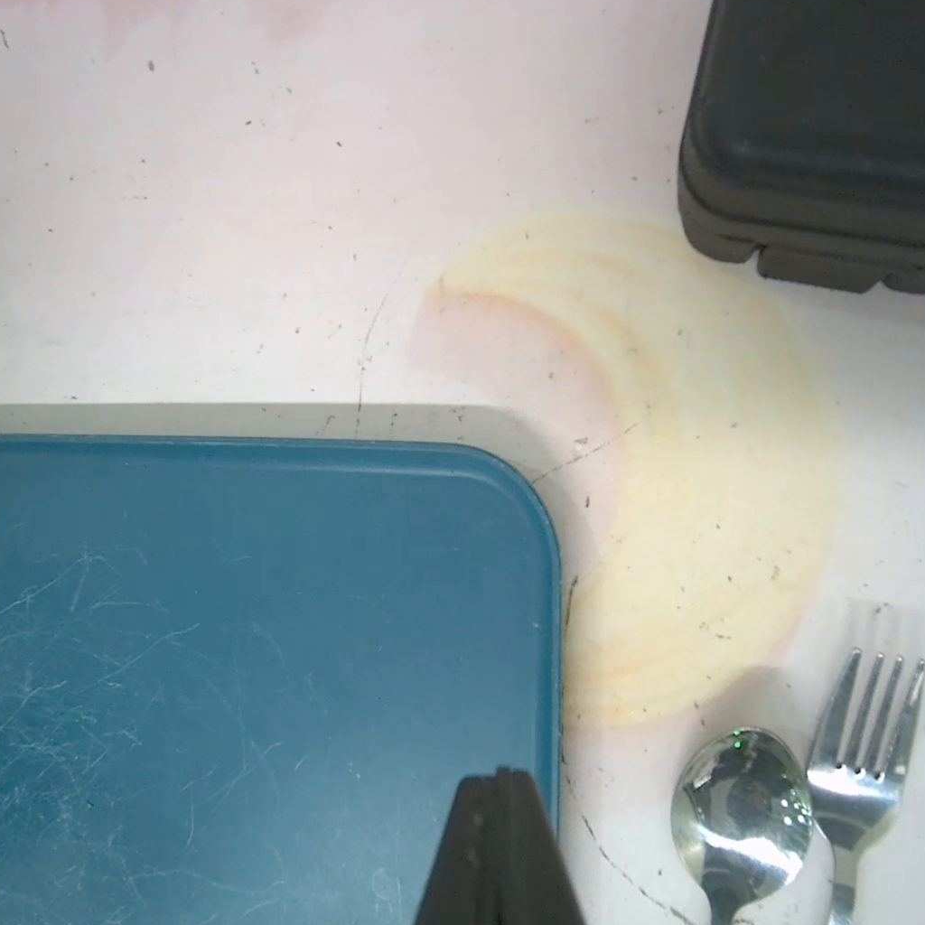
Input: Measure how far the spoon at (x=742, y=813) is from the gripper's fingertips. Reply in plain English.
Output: The straight-line distance between the gripper tips and the spoon at (x=742, y=813) is 3.9 in.
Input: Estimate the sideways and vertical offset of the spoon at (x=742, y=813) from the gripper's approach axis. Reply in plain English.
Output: Aligning the claw with the spoon at (x=742, y=813) in the tool frame takes 2.6 in right and 2.3 in down.
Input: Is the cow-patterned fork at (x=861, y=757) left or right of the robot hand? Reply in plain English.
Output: To reach the cow-patterned fork at (x=861, y=757), the hand has to go right.
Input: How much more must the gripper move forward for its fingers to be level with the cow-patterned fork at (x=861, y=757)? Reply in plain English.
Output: The forward distance from the fingertips along the approach axis to the cow-patterned fork at (x=861, y=757) is 2.1 in.
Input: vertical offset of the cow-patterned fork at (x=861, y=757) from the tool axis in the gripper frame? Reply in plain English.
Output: In the gripper's frame, the vertical correction needed to align with the cow-patterned fork at (x=861, y=757) is 2.1 in down.
